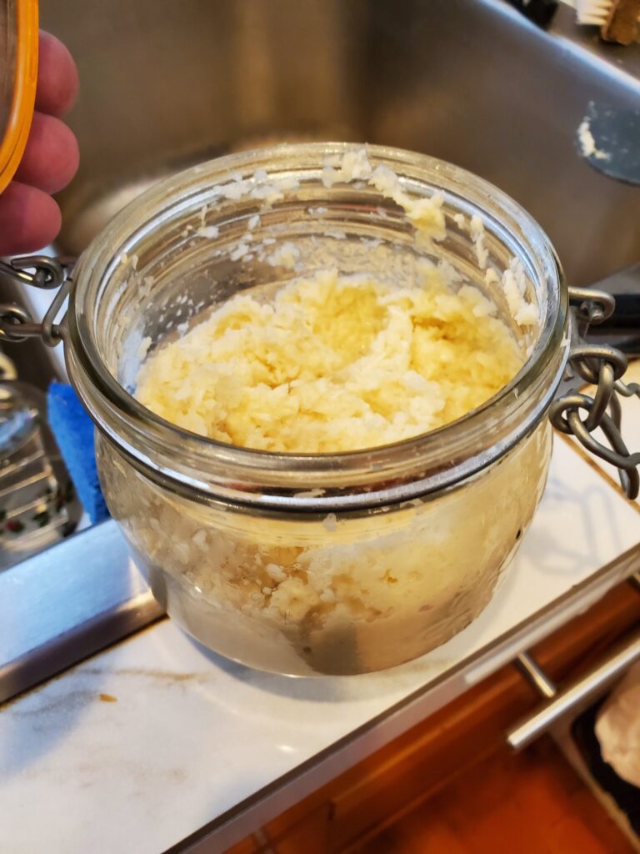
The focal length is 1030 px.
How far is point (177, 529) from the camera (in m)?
0.214
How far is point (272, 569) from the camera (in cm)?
20.7
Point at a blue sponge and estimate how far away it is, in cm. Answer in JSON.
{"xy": [76, 448], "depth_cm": 30.3}
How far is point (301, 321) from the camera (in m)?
0.264
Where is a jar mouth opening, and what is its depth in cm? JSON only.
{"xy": [316, 467], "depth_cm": 18.5}
